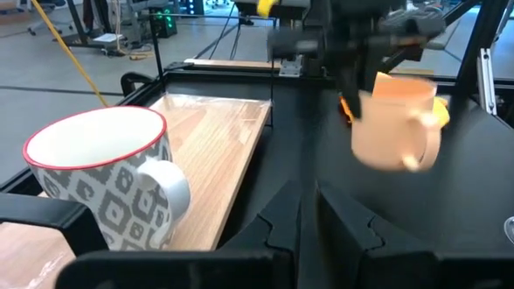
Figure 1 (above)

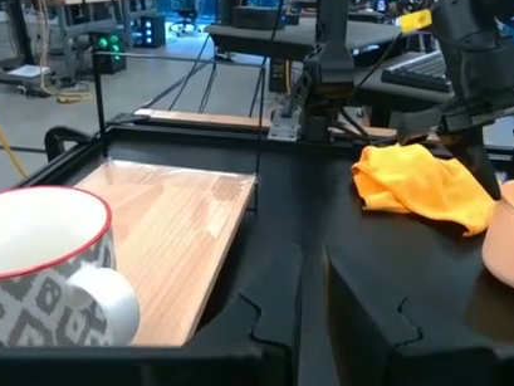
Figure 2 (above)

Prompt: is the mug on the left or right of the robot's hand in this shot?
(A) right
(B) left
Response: B

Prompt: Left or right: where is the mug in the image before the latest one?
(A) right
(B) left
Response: A

